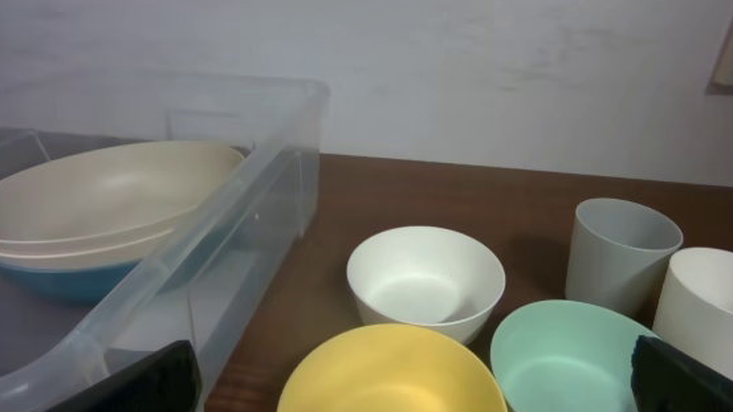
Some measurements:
the container at (187,301) or the blue bowl at (81,286) nearest fingertips:
the container
required TCP move to reach the yellow bowl at (390,387):
left by 1.1 centimeters, down by 15.1 centimeters, forward by 13.3 centimeters
the white bowl at (426,274) horizontal offset from tool tip:
right by 1.6 centimeters
axial distance tip to the white bowl at (426,274):
24.9 centimeters
